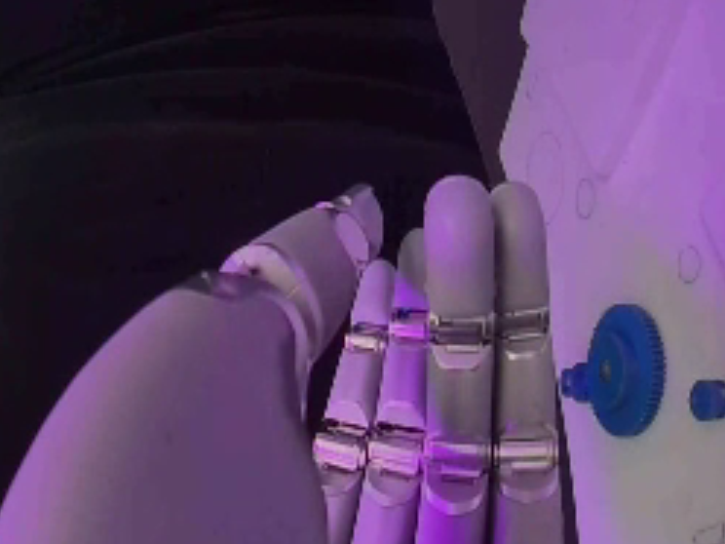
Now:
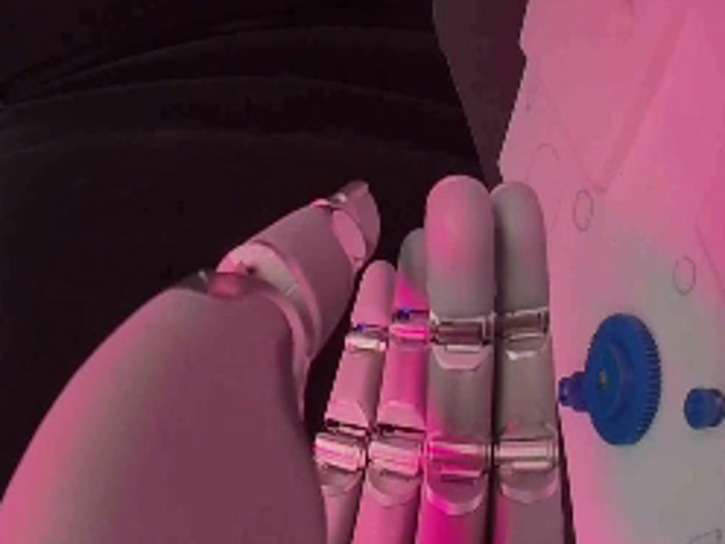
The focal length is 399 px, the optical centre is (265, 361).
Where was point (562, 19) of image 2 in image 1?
[564, 5]
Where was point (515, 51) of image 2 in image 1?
[516, 38]
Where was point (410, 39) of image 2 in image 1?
[409, 28]
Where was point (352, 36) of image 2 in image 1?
[350, 25]
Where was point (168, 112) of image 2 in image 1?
[164, 103]
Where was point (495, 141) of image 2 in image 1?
[495, 130]
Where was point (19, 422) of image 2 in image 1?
[17, 417]
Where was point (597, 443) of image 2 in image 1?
[600, 434]
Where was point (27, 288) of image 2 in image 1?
[24, 282]
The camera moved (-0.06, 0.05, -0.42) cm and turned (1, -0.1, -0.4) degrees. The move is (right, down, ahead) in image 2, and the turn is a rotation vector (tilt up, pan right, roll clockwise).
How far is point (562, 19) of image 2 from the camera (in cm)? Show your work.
Match in image 1: (564, 5)
Lens distortion: too large to triangulate
Depth by eye ≈ 19.2 cm
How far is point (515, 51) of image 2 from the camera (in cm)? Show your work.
Match in image 1: (516, 38)
Lens distortion: too large to triangulate
Depth by eye ≈ 30.0 cm
